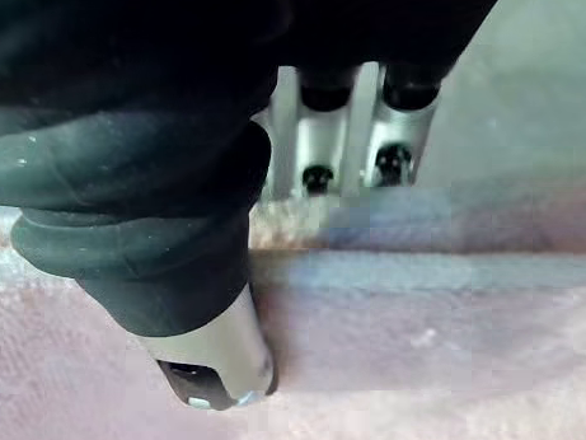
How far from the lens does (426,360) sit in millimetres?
119

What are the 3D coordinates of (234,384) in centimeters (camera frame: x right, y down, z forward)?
(-1.5, 4.1, 9.7)

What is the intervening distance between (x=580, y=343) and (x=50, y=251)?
15.1 centimetres

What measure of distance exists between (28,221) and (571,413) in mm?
159

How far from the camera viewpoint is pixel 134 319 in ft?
0.22

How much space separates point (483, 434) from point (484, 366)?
0.02 meters

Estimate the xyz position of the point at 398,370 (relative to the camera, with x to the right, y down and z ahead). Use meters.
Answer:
(0.032, 0.046, 0.119)

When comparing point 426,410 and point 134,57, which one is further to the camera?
point 426,410

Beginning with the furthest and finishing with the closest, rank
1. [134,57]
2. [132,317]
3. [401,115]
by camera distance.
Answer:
[401,115], [132,317], [134,57]

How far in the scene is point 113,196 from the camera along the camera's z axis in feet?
0.18

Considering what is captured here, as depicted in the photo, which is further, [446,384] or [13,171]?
[446,384]

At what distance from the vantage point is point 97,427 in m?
0.11

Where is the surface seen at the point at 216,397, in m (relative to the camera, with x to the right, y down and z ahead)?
(-0.020, 0.045, 0.098)

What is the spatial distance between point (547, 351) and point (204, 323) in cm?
11.3

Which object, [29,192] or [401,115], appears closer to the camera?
[29,192]

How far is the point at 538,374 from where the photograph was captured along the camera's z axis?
12.5 centimetres

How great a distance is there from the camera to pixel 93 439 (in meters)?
0.11

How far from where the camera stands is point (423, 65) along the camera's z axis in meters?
0.09

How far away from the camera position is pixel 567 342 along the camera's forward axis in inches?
4.98

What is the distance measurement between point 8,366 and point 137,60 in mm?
102

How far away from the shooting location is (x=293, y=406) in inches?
4.63

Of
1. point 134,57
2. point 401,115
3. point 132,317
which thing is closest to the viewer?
point 134,57
